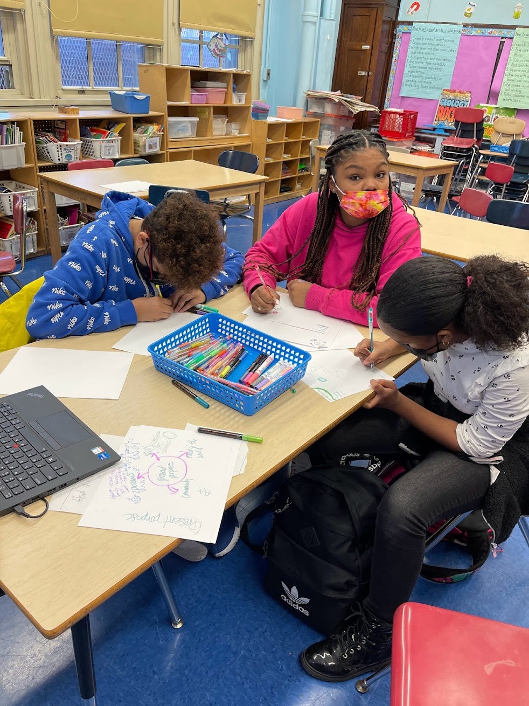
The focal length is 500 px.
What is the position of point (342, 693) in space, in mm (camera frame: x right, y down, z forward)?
(204, 894, 1308)

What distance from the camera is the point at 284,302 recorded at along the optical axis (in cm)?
176

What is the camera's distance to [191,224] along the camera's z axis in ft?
4.40

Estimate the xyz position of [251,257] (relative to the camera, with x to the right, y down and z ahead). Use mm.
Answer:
(-48, -359, 1881)

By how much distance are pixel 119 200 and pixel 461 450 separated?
141 centimetres

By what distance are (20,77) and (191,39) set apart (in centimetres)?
211

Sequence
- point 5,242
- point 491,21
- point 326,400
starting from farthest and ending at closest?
point 491,21 > point 5,242 > point 326,400

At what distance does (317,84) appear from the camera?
696 centimetres

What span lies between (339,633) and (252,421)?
71 centimetres

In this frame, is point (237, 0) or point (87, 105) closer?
point (87, 105)

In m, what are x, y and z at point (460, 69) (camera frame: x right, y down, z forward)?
(2.87, -4.14, 7.29)

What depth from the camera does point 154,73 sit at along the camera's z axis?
4695mm

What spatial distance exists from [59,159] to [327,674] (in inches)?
156

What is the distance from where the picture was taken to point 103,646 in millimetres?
1362

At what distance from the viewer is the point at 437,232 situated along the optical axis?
111 inches

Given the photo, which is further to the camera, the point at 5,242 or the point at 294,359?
the point at 5,242

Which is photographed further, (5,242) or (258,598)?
(5,242)

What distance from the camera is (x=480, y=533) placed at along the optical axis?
5.71ft

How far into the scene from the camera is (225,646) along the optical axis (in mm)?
1396

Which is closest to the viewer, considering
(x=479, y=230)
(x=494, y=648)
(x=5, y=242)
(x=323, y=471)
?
(x=494, y=648)

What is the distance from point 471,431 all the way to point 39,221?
383 centimetres

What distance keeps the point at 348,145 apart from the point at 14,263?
6.69 ft

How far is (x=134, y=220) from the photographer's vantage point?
1610 millimetres
